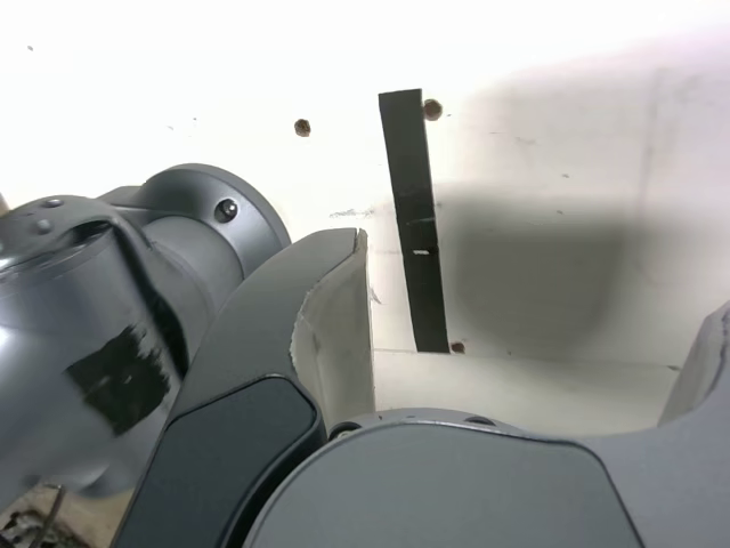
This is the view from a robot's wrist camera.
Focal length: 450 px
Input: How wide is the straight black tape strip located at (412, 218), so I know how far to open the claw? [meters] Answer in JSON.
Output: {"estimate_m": 0.019}
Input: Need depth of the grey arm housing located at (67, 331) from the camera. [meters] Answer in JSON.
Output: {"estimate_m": 0.155}
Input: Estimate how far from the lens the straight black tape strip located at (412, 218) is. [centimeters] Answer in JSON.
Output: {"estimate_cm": 22.8}
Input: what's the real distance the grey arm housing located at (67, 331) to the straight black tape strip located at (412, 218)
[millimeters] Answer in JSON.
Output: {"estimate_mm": 156}
